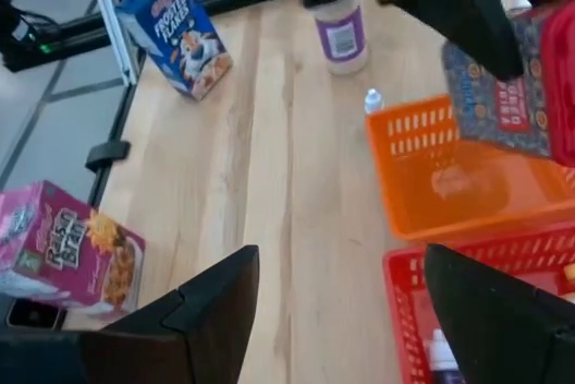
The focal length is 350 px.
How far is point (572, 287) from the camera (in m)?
0.230
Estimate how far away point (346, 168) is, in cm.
33.6
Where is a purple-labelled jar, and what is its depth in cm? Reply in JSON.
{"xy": [340, 32], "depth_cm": 34.6}
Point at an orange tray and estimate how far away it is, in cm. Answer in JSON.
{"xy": [500, 175], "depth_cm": 29.1}
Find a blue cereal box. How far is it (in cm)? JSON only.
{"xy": [180, 45], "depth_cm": 38.9}
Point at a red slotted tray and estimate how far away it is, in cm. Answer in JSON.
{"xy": [536, 253], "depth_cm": 22.8}
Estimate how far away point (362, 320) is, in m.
0.269
